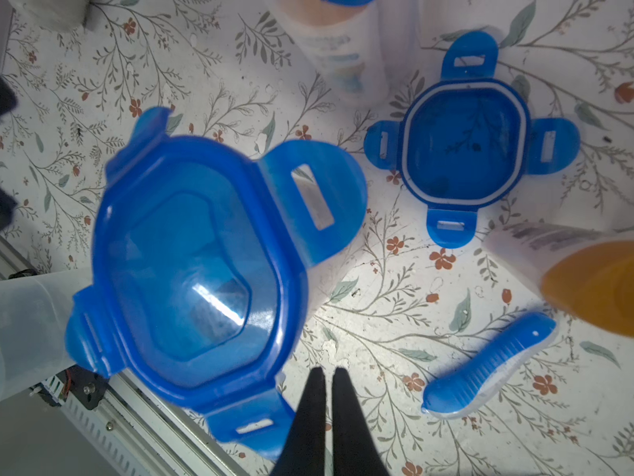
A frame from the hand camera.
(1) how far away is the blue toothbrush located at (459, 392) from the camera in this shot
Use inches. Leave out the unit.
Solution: 7.5
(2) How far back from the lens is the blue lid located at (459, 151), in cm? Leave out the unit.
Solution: 19.0
